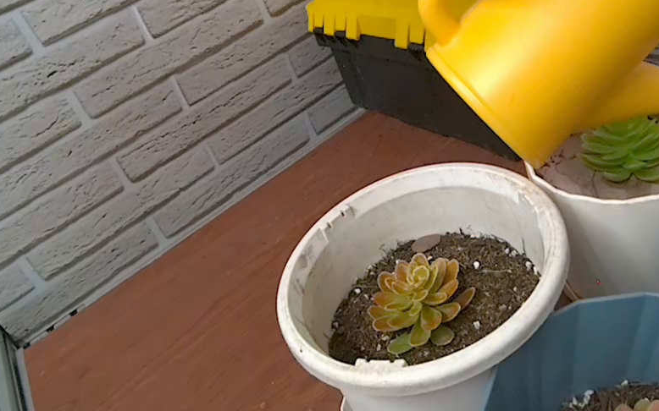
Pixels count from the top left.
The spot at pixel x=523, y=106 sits 0.289 m from the camera.
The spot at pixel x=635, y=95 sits 0.314 m from the camera.
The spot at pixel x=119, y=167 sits 0.779 m from the camera.
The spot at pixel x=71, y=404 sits 0.592 m from the camera.
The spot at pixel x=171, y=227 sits 0.841 m from the camera.
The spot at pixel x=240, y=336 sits 0.568 m from the camera.
